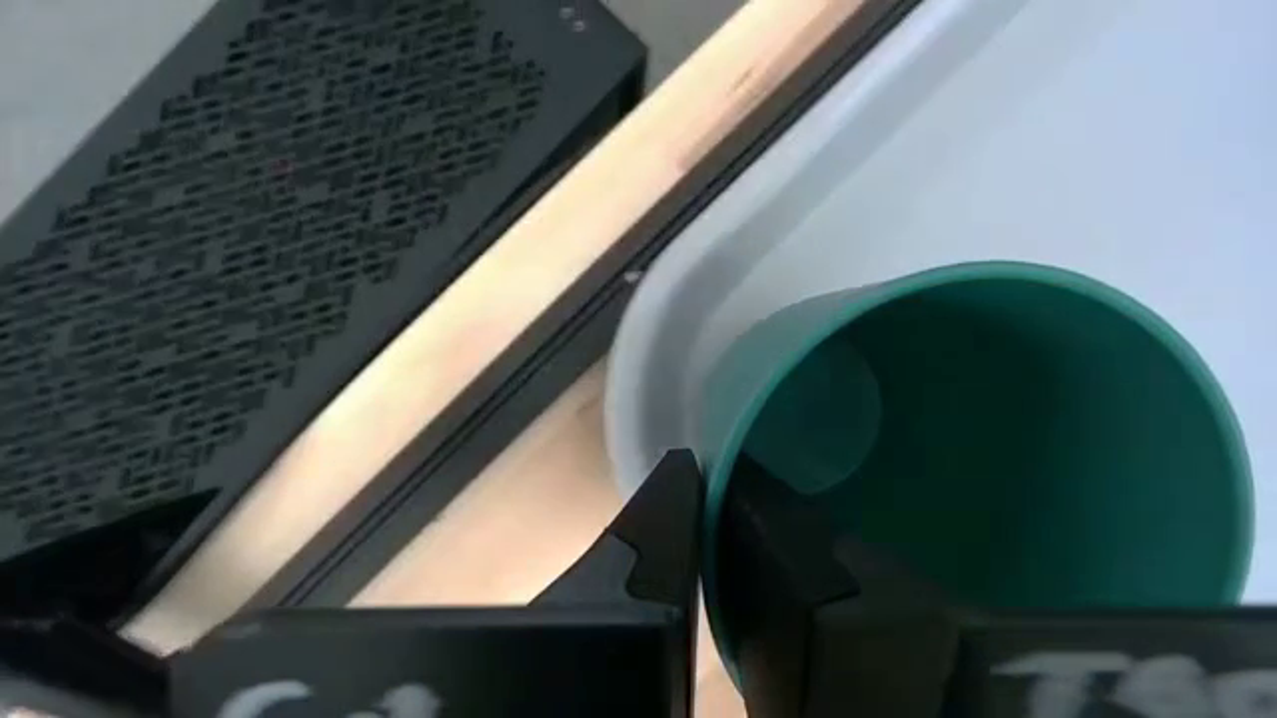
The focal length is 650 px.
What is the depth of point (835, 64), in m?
0.18
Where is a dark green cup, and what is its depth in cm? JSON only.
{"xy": [978, 399], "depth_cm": 14.1}
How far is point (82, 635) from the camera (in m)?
0.17
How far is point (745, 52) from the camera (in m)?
0.19
